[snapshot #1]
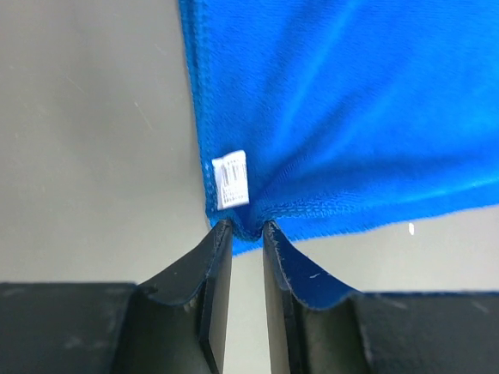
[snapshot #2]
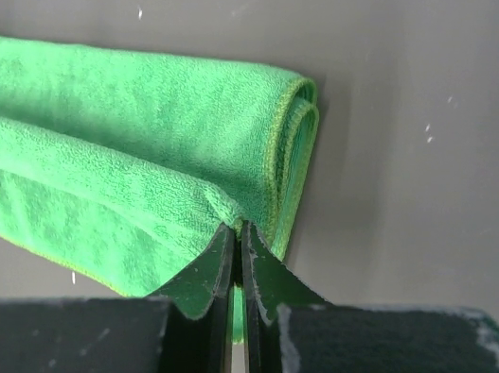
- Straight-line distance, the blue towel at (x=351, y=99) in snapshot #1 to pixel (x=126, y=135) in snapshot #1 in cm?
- about 11.4 cm
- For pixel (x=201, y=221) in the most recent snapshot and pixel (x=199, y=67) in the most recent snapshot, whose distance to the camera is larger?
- pixel (x=199, y=67) in the most recent snapshot
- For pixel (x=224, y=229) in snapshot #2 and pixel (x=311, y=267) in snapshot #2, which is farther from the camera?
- pixel (x=311, y=267) in snapshot #2
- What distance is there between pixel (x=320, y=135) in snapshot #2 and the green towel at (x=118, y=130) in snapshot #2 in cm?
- about 12.2 cm
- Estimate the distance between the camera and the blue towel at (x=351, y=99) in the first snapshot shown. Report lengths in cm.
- about 17.4 cm
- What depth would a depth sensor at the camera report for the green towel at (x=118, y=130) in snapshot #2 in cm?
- about 22.4 cm
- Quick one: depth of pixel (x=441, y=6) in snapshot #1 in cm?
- about 16.7 cm
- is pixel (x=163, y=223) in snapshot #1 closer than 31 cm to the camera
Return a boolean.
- true
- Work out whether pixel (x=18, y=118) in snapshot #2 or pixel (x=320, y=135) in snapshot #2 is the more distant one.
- pixel (x=18, y=118) in snapshot #2
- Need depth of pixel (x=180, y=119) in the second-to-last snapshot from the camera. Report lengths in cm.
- about 15.7 cm
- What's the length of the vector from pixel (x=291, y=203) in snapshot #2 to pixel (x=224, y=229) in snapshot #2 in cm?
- about 5.8 cm
